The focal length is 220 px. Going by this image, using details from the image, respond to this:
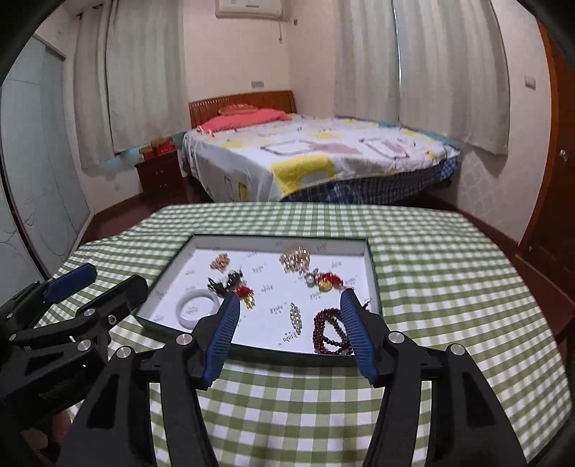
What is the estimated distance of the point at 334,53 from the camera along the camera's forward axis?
1701 millimetres

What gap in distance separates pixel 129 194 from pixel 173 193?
671mm

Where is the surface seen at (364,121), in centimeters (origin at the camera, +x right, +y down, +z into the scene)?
(69.0, -110.3, 174.6)

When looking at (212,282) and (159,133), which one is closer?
(212,282)

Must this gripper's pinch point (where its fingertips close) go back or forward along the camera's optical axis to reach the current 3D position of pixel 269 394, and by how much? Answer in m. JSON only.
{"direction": "forward", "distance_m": 0.066}

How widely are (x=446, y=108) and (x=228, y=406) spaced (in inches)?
70.74

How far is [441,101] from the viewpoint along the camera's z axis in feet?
3.39

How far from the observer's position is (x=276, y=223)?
51.5cm

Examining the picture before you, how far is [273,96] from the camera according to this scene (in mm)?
2419

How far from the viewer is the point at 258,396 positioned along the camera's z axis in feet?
0.64

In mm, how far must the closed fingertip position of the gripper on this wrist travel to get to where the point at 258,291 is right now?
205

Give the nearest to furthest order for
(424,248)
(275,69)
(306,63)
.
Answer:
1. (424,248)
2. (306,63)
3. (275,69)

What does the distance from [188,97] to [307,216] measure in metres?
2.43

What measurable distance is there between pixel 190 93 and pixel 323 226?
2500 millimetres

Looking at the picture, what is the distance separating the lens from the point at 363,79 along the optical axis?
1497 millimetres

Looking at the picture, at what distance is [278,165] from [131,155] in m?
2.23

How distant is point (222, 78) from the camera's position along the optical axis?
202.9 centimetres

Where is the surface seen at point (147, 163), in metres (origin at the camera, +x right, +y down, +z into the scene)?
(-1.406, -0.757, 1.747)

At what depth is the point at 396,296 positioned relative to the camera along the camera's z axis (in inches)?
11.55

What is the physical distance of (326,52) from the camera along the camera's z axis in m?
1.77

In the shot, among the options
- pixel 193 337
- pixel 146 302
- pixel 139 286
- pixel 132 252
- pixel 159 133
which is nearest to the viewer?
pixel 193 337

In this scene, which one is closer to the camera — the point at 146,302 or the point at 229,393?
the point at 229,393

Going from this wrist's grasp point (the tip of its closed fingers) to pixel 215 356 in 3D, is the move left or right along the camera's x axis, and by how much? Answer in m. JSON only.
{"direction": "left", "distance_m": 0.029}

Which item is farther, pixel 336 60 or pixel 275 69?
pixel 275 69

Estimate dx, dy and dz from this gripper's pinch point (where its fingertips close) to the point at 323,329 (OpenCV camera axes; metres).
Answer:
(0.040, 0.074, 0.127)

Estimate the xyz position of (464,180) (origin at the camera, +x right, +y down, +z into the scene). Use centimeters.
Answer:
(130.3, -44.5, 122.0)

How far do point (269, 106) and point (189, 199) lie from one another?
5.182 ft
